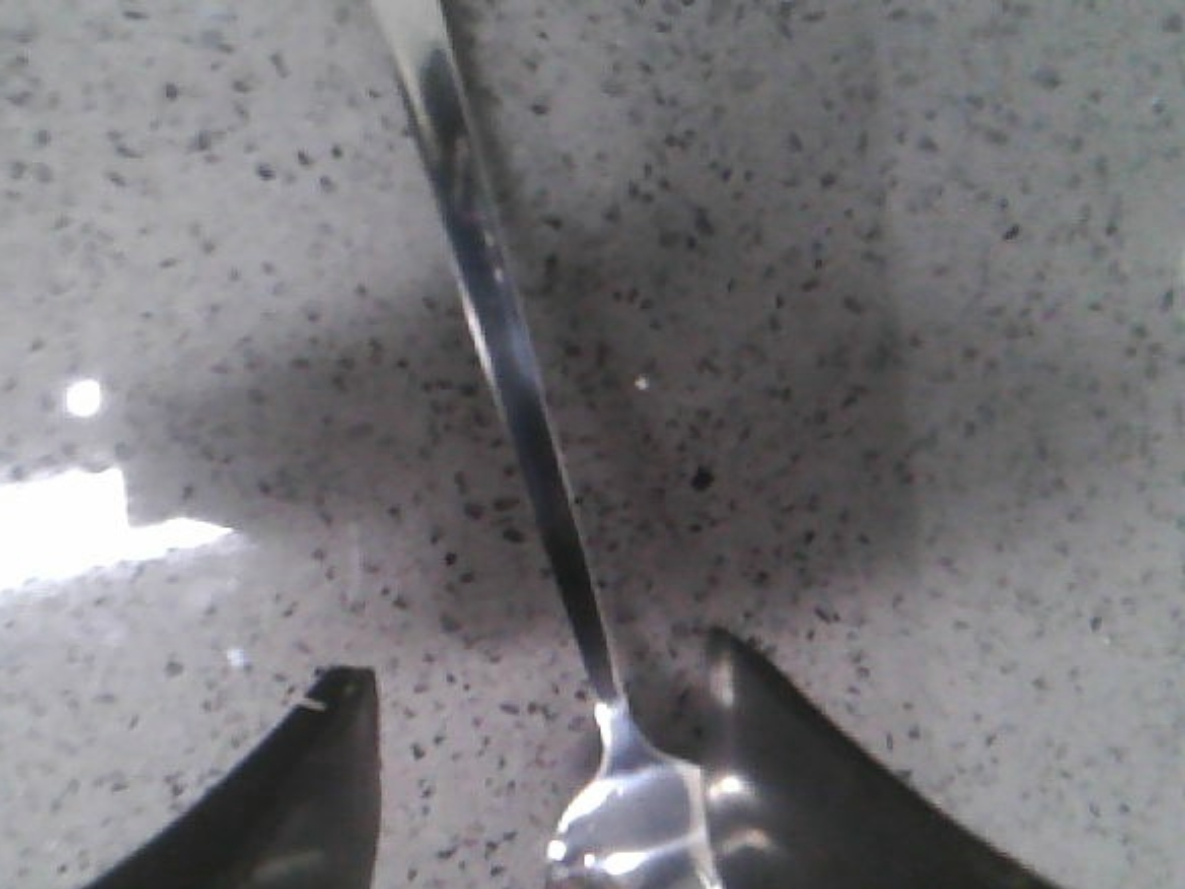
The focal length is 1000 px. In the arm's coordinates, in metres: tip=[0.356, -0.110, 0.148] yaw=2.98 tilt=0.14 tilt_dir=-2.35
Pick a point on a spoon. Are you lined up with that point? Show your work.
Spoon: at (632, 881)
Where the gripper would land: (531, 612)
Gap right in the image ≈ 0.014 m
Gap up in the image ≈ -0.045 m
Image right, in the arm's axes = (cos(yaw), sin(yaw)) = (cos(2.98), sin(2.98)) = (-0.987, 0.161)
Image up, in the arm's axes = (-sin(yaw), cos(yaw)) = (-0.161, -0.987)
Move = gap right * image right + gap up * image up = 0.014 * (-0.987, 0.161) + (-0.045) * (-0.161, -0.987) = (-0.007, 0.047) m
Goal = tip + move = (0.356, -0.110) + (-0.007, 0.047) = (0.349, -0.063) m
Length of the move = sqrt((-0.007)^2 + 0.047^2) = 0.048 m
Lined up (within 0.02 m)? 0.048 >= 0.02, so no
